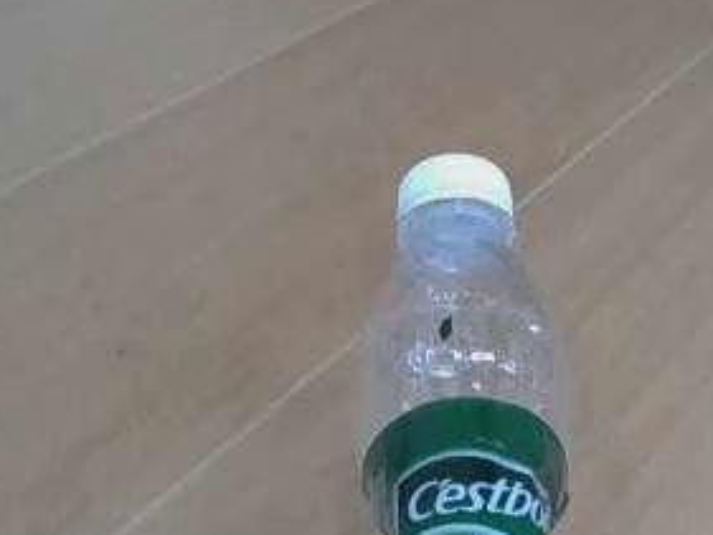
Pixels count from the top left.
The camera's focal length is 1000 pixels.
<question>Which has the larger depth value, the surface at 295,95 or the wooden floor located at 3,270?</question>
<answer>the surface at 295,95</answer>
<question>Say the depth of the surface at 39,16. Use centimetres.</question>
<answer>46.0 centimetres</answer>
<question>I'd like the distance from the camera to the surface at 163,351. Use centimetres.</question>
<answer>32.3 centimetres</answer>
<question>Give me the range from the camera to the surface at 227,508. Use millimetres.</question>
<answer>282 millimetres</answer>
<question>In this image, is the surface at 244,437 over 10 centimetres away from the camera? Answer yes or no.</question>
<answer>yes</answer>
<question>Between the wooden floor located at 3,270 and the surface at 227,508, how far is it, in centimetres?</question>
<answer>12.2 centimetres</answer>
